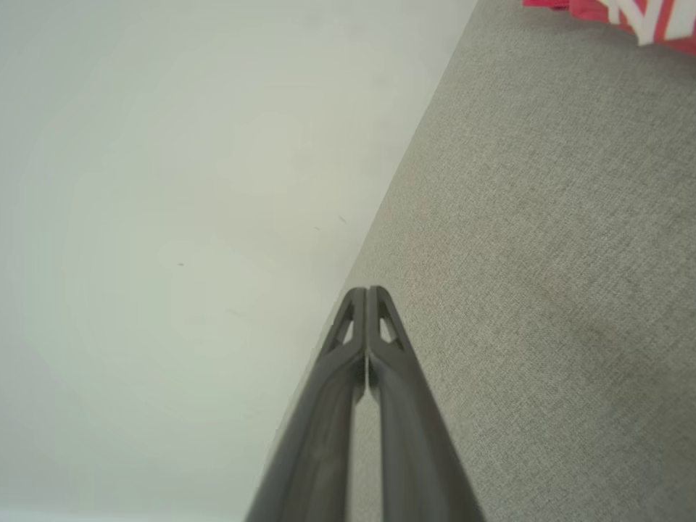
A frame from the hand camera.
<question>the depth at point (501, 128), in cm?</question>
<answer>25.9 centimetres.</answer>
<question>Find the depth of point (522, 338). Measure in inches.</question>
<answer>7.1 inches.</answer>
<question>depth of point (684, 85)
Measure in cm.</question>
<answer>14.4 centimetres.</answer>
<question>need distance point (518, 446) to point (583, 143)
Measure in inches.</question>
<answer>6.5 inches.</answer>
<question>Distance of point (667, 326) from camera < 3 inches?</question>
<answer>No.</answer>
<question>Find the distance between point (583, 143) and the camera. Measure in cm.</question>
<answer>18.6 centimetres.</answer>
